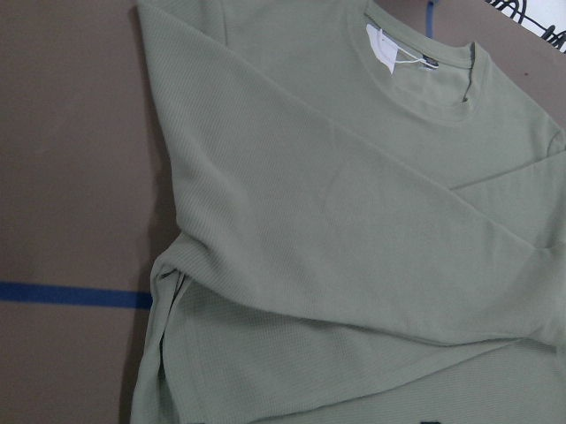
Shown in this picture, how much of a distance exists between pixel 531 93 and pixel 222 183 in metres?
0.468

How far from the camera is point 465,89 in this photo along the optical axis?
18.00 inches

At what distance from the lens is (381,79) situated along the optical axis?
0.388 meters

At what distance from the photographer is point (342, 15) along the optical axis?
0.378m

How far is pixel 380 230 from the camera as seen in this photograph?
0.349m

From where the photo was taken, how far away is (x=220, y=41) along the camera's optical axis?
0.306 m

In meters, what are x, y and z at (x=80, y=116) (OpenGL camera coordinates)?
(-0.120, 0.059, -0.244)

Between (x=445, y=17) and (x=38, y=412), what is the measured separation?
0.516 meters

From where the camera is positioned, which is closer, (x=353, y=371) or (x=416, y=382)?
(x=353, y=371)

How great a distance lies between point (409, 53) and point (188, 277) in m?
0.322

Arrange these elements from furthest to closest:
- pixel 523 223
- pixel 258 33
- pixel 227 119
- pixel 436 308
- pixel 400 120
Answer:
pixel 523 223, pixel 400 120, pixel 436 308, pixel 258 33, pixel 227 119

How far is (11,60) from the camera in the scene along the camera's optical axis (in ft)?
0.758

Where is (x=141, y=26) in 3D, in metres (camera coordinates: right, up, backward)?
(-0.095, 0.126, -0.275)

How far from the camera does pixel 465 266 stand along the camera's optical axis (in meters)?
0.397

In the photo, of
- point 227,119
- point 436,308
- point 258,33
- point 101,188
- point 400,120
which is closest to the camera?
point 101,188

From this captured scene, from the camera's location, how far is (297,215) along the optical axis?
309 millimetres

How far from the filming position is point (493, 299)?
40.7 cm

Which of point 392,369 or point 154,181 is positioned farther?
point 392,369

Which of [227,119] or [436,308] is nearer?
[227,119]

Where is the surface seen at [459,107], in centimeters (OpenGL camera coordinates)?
(19.0, 11.6, -44.5)

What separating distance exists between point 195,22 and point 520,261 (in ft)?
1.314

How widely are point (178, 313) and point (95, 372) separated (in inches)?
2.07

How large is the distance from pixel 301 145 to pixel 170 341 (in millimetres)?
173
